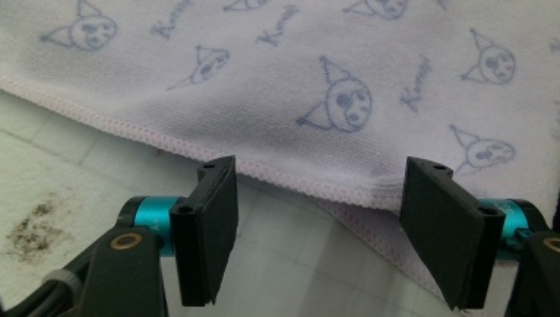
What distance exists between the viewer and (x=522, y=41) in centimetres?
14.2

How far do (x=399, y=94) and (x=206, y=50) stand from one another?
80 mm

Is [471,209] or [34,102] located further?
[34,102]

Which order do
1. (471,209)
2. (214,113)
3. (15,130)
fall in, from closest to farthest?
(471,209) → (214,113) → (15,130)

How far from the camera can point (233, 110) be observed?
112 mm

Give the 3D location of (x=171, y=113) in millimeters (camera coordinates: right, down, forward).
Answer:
(-39, -16, 116)

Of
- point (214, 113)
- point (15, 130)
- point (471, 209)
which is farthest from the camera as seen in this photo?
point (15, 130)

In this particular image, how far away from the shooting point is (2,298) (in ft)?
0.374

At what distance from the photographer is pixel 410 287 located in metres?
0.120

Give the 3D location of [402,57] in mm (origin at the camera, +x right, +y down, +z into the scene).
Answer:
(53, -43, 135)

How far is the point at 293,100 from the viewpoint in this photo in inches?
4.51

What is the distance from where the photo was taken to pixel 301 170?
10.9cm

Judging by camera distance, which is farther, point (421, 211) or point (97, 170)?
point (97, 170)

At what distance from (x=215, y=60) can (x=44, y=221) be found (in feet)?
0.295

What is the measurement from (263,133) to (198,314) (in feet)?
0.228

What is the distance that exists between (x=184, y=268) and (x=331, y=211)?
0.071 metres

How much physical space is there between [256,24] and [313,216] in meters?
0.084

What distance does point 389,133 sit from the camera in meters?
0.117

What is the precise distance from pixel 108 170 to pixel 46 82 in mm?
51

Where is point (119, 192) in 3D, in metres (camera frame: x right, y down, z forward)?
(-0.064, 0.013, 0.127)

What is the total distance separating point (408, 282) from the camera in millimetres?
120

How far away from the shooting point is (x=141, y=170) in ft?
0.427
